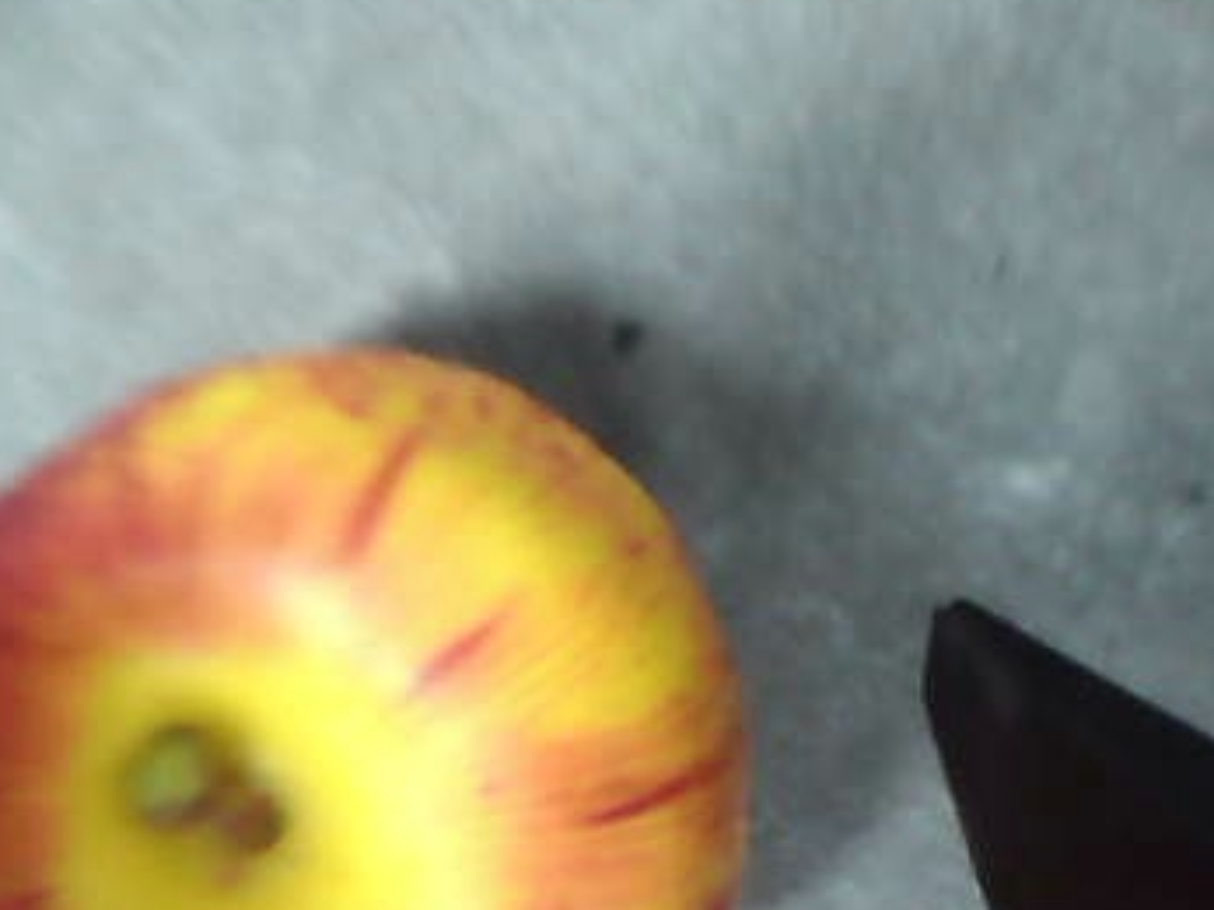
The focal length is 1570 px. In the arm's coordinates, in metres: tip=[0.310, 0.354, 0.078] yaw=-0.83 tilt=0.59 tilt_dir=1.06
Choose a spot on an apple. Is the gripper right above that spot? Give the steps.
Apple: pixel (299, 757)
Where the gripper would land: (390, 658)
Offset right in the picture ≈ -0.003 m
Offset up in the picture ≈ -0.006 m
Picture right, in the arm's axes = (cos(yaw), sin(yaw)) = (cos(-0.83), sin(-0.83)) = (0.675, -0.738)
Picture up, in the arm's axes = (-sin(yaw), cos(yaw)) = (0.738, 0.675)
Move = offset right * picture right + offset up * picture up = -0.003 * (0.675, -0.738) + (-0.006) * (0.738, 0.675) = (-0.006, -0.002) m
New position = tip + move = (0.310, 0.354) + (-0.006, -0.002) = (0.304, 0.352) m
Distance to move = sqrt((-0.006)^2 + (-0.002)^2) = 0.006 m
Lined up (within 0.02 m)? 0.006 < 0.02, so yes
